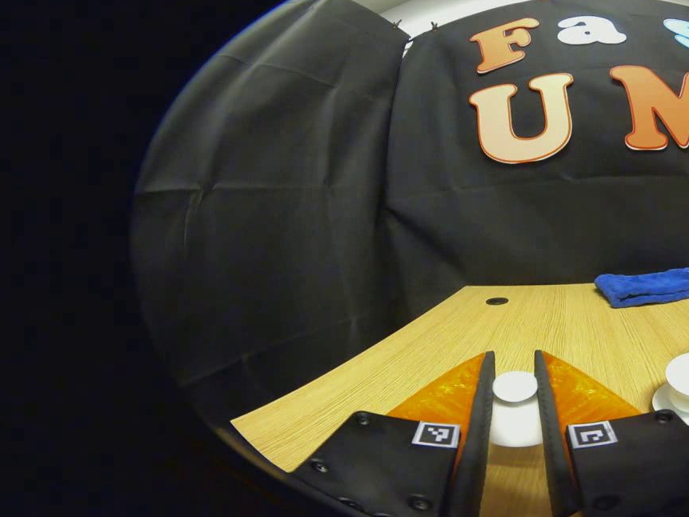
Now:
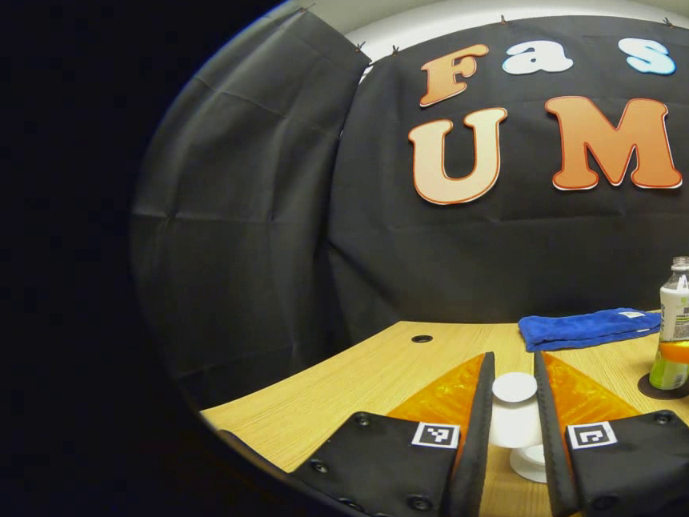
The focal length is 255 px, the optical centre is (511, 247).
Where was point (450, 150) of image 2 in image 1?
[517, 112]
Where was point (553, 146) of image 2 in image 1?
[622, 109]
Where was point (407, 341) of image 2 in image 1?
[483, 304]
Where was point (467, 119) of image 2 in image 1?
[532, 83]
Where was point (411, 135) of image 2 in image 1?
[473, 99]
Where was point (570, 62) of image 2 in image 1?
[623, 35]
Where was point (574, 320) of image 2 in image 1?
[652, 278]
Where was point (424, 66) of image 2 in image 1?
[473, 38]
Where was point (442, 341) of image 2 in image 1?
[519, 302]
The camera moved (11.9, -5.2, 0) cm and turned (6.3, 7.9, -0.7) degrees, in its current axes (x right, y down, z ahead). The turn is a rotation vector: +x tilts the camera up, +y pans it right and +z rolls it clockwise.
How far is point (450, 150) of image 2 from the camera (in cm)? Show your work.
In image 1: (517, 112)
Lens distortion: too large to triangulate
Depth ≈ 75.3 cm
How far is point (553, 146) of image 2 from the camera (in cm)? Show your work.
In image 1: (622, 109)
Lens distortion: too large to triangulate
Depth ≈ 69.6 cm
